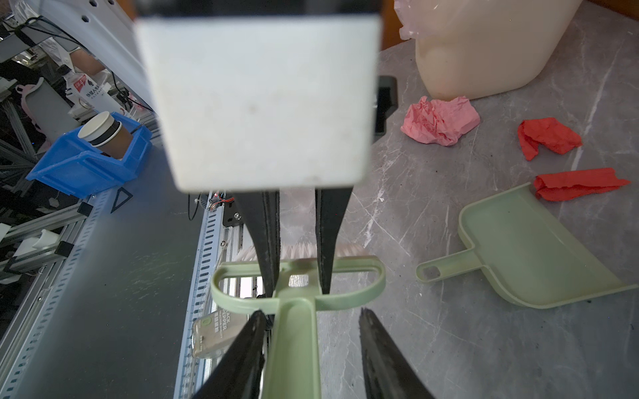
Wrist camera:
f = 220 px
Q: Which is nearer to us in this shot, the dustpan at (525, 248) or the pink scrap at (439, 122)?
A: The dustpan is closest.
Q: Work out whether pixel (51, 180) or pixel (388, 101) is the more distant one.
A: Pixel (51, 180), it's more distant.
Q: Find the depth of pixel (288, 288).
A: Around 0.119 m.
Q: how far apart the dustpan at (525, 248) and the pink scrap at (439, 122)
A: Somewhere around 0.204 m.
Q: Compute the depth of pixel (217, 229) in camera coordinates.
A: 0.429 m or so.
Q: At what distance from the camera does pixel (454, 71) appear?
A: That's 0.365 m.
